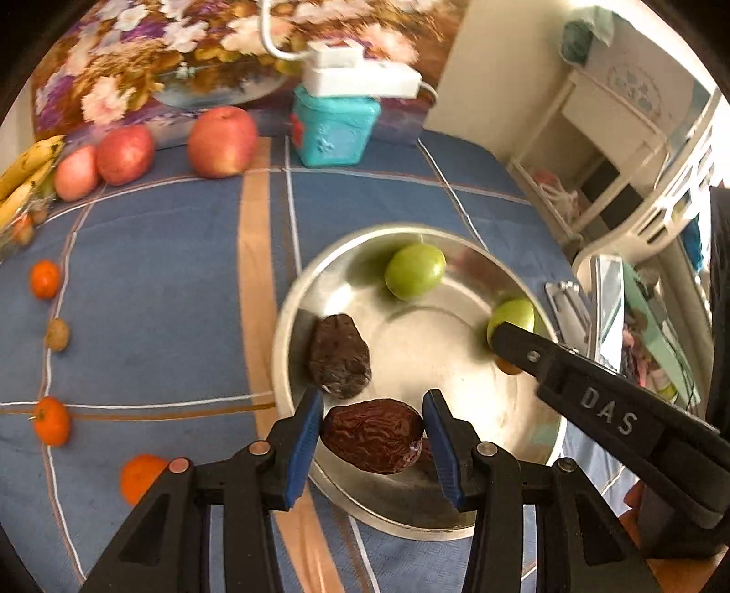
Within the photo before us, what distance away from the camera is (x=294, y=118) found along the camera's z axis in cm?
23.9

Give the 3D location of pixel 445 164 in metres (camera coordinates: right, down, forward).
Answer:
(0.111, -0.227, 0.351)

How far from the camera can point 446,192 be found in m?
0.312

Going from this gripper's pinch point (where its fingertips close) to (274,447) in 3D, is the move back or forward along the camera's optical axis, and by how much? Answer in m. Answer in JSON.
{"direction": "back", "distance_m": 0.055}

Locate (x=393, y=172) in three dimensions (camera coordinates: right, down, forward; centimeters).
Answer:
(2.9, -17.6, 30.0)

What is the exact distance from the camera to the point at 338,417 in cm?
10.9

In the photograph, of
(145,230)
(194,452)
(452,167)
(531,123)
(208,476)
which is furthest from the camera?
(531,123)

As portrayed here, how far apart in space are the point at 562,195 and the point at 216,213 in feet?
1.815

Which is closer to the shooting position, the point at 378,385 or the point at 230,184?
the point at 378,385

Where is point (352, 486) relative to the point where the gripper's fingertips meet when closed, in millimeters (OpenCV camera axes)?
(-9, 56, 4)

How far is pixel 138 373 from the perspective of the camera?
0.140m

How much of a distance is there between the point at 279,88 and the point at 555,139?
533mm

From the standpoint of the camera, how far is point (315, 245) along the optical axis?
214 millimetres

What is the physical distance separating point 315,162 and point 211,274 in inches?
6.62

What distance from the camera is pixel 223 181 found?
0.224m

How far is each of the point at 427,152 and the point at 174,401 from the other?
0.420m

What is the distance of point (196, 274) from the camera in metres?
0.178

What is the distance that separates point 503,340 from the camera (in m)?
0.139

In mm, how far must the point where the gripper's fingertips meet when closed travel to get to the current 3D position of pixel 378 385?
58

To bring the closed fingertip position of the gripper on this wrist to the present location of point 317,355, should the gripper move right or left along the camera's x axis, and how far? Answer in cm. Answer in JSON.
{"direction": "left", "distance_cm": 3.0}

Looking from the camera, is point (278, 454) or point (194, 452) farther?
point (194, 452)

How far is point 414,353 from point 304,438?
0.444 ft

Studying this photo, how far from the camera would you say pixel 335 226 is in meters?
0.229

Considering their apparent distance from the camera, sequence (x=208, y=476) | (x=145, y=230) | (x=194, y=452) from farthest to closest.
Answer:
(x=145, y=230) → (x=194, y=452) → (x=208, y=476)

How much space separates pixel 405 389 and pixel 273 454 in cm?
13.1

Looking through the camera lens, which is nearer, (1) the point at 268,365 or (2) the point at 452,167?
(1) the point at 268,365

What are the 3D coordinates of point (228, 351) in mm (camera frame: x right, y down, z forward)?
(-92, 20, 166)
